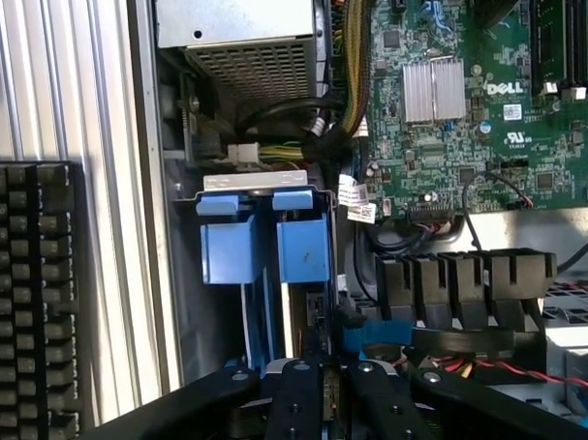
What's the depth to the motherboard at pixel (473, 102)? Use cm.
~28.7 cm

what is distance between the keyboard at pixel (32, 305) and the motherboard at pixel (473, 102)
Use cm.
~38.5 cm

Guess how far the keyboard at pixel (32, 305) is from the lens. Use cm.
~30.9 cm

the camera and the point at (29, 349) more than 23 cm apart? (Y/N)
Y

